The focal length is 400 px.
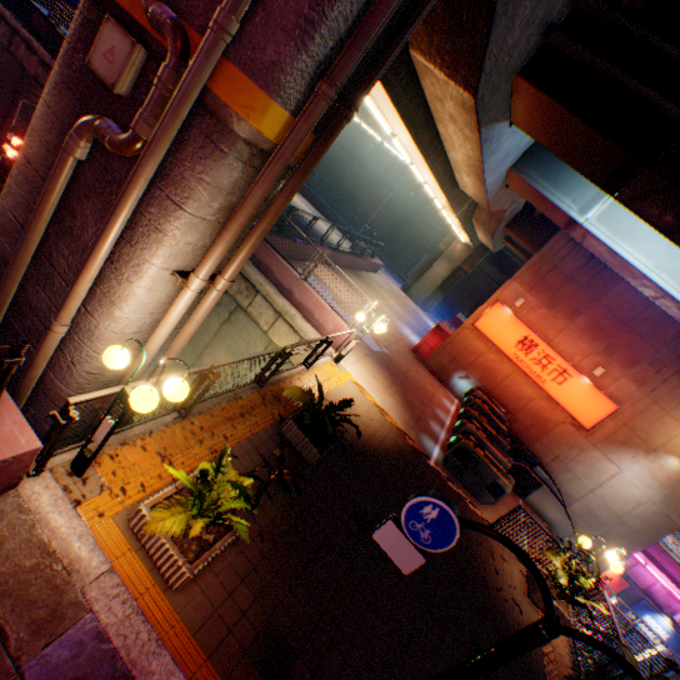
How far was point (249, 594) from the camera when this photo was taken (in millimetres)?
5409

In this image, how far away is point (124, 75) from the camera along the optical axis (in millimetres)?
4259

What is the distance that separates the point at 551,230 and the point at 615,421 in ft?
32.2

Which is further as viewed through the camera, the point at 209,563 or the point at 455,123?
the point at 455,123

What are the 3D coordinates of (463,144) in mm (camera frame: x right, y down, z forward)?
(2727, -4381, 9075)

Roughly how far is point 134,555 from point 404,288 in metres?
31.7

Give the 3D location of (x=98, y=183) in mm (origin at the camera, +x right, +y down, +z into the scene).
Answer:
(-3020, -1956, 4782)

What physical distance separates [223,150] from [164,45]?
1292 mm

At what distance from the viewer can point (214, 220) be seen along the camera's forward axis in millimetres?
4835

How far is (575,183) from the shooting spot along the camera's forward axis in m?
11.2

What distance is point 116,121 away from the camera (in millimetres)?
4572

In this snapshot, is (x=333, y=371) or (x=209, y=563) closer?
(x=209, y=563)

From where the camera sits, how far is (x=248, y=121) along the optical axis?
4029 millimetres

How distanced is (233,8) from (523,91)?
18.1 ft

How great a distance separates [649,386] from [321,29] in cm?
1972

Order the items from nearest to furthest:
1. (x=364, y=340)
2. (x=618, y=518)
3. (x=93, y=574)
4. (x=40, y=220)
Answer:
(x=93, y=574) < (x=40, y=220) < (x=364, y=340) < (x=618, y=518)

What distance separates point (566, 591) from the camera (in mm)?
10288

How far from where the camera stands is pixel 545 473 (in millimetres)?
17142

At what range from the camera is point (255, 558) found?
588cm

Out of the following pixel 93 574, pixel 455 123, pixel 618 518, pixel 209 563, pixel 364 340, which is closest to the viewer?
pixel 93 574

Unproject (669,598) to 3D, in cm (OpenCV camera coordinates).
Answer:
(1694, 1333, 2195)

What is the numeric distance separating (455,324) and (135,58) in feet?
87.0
